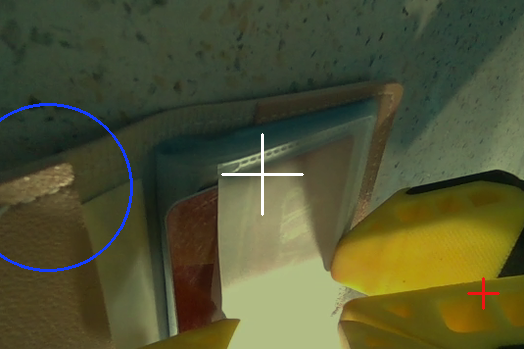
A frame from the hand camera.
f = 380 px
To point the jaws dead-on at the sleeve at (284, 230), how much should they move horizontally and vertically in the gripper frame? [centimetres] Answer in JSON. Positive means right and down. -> {"right_cm": -0.1, "down_cm": -2.2}
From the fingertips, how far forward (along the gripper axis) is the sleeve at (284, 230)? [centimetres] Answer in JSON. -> {"result_cm": 1.5}
